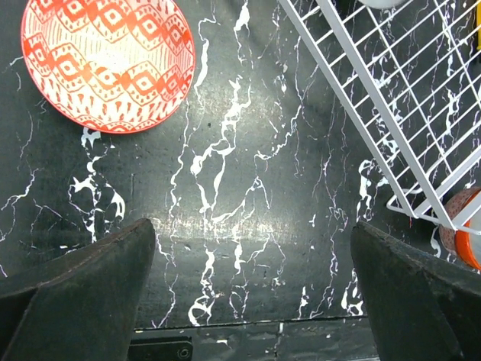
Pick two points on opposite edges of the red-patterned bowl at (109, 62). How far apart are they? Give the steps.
True size ≈ 11.5 cm
Edge pixels: (27, 67), (194, 67)
Size in pixels = 194 - 27 = 167 px
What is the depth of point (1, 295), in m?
0.064
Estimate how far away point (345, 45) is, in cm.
28.1
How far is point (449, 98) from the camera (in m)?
0.460
